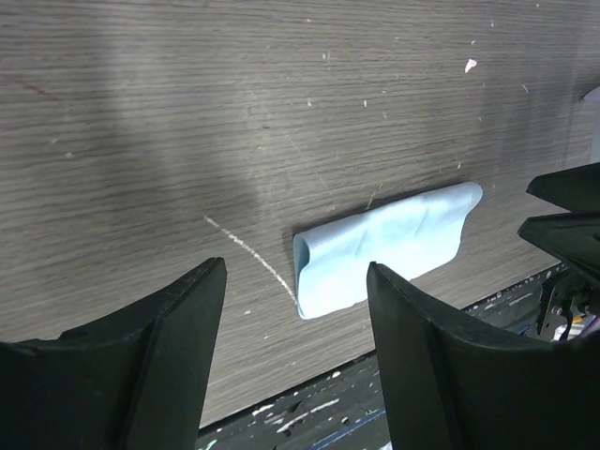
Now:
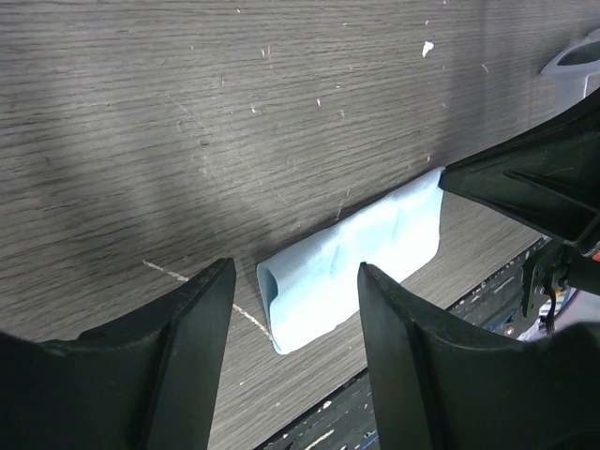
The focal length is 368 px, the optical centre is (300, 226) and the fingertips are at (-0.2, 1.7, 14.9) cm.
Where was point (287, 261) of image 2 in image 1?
[320, 237]
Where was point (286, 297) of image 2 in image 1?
[314, 268]
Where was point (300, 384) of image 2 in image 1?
[315, 350]
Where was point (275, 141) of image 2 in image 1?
[323, 132]
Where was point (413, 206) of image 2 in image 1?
[440, 209]
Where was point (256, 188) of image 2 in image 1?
[302, 170]
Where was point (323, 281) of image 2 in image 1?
[348, 260]
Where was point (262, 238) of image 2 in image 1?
[301, 213]
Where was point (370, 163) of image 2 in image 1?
[404, 163]
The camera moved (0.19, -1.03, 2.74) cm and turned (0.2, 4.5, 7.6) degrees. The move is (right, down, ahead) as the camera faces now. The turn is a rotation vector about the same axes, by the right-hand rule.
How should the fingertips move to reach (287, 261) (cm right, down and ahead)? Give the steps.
In image 1: (320, 237)
Lens distortion: small
Without the rotation = (320, 237) rotated by (-0.2, -4.5, -7.6) degrees = (293, 237)
Disparity in y = 237 - 261 = -24 px
Pixels from centre = 237 - 226 = 11 px
Depth = (focal length × move down - pixels from centre × move ahead) / disparity = (368 × (-1.03) - 11 × 2.74) / (-24) = (-379.04 - 30.14) / (-24) = -409.18 / (-24) = 17.0 cm
Right of the camera = (x - centre x) × depth / focal length = (287 - 300) × 17.0 / 368 = -0.6 cm
Down from the camera = (y - centre y) × depth / focal length = (261 - 226) × 17.0 / 368 = 1.6 cm
Offset = (right, down, depth) - fingertips = (-0.6, 1.6, 17.0) - (-0.2, 1.7, 14.9) = (-0.4, -0.1, 2.1) cm
Between the fingers? maybe
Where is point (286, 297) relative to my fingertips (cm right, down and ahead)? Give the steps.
In image 1: (314, 268)
Lens distortion: small
Without the rotation = (314, 268) rotated by (-0.2, -4.5, -7.6) degrees = (291, 269)
Disparity in y = 269 - 297 = -28 px
Pixels from centre = 269 - 226 = 43 px
Depth = (focal length × move down - pixels from centre × move ahead) / disparity = (368 × (-1.03) - 43 × 2.74) / (-28) = (-379.04 - 117.82) / (-28) = -496.86 / (-28) = 17.7 cm
Right of the camera = (x - centre x) × depth / focal length = (286 - 300) × 17.7 / 368 = -0.7 cm
Down from the camera = (y - centre y) × depth / focal length = (297 - 226) × 17.7 / 368 = 3.4 cm
Offset = (right, down, depth) - fingertips = (-0.7, 3.4, 17.7) - (-0.2, 1.7, 14.9) = (-0.5, 1.7, 2.8) cm
Between the fingers? no
